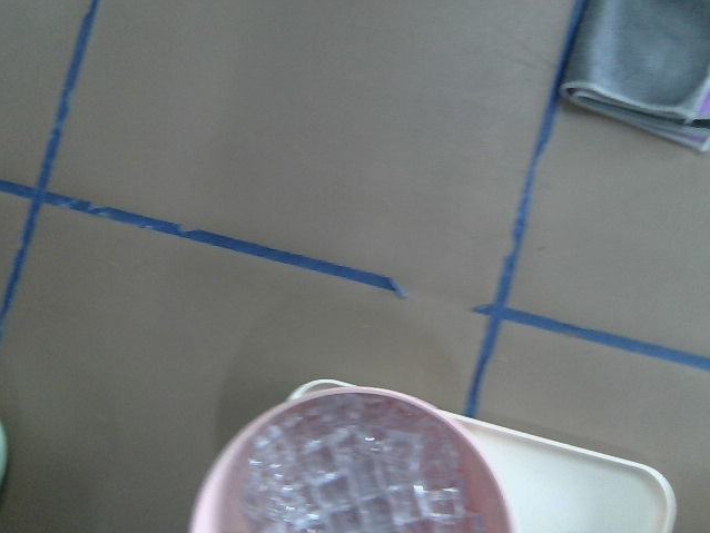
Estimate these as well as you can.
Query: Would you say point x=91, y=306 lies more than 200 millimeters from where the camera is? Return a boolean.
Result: true
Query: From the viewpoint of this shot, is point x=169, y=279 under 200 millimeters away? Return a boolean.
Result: false
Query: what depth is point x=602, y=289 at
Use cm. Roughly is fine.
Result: ~42 centimeters
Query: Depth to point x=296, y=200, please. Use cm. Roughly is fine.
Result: ~43 centimeters
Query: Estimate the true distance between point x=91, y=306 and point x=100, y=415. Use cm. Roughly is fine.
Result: ~9 centimeters
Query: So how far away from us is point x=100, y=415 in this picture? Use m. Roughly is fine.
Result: ~0.43 meters
